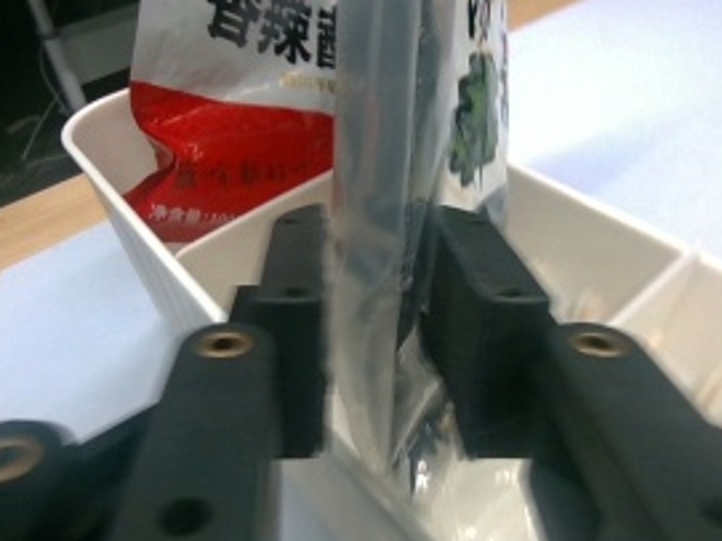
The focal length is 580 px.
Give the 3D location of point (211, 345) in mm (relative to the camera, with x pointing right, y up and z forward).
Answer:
(-20, -10, 78)

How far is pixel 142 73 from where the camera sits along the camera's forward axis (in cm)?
18.4

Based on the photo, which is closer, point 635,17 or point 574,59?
point 574,59

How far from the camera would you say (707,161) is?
319 millimetres

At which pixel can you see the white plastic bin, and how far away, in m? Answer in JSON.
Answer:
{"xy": [592, 265], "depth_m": 0.216}

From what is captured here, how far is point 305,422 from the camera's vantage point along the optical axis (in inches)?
3.45

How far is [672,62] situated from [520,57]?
103 millimetres

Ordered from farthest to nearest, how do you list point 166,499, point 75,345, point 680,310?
point 75,345 > point 680,310 > point 166,499

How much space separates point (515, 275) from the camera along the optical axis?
88mm

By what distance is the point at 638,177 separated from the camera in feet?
1.022

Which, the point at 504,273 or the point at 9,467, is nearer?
the point at 9,467

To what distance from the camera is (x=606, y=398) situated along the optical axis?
6.7cm

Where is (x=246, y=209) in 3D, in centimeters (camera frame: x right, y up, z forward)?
(-4.1, 2.2, 20.7)

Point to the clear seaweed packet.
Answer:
(406, 174)

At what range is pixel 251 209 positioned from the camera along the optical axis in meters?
0.207

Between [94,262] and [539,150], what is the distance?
0.825 ft

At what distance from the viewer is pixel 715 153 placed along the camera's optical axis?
1.063 ft

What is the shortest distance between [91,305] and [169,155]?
0.112m

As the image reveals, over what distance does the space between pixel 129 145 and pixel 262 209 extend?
65 millimetres
